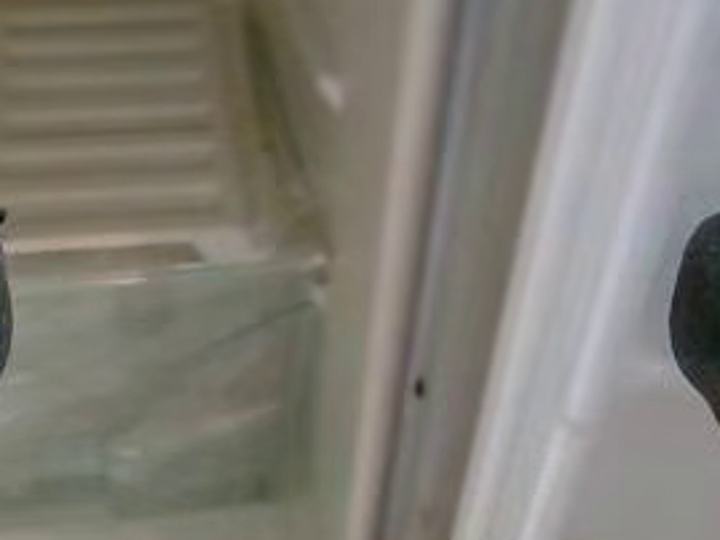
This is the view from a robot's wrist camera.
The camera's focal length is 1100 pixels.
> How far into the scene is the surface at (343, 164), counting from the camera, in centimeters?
approx. 50.9 centimeters
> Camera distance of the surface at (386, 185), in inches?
approx. 17.9 inches
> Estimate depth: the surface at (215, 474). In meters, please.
approx. 0.688 meters
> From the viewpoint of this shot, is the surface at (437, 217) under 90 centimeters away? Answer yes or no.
yes
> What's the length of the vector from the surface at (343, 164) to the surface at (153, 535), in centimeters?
approx. 30.4 centimeters
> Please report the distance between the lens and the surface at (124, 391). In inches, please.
approx. 24.1 inches
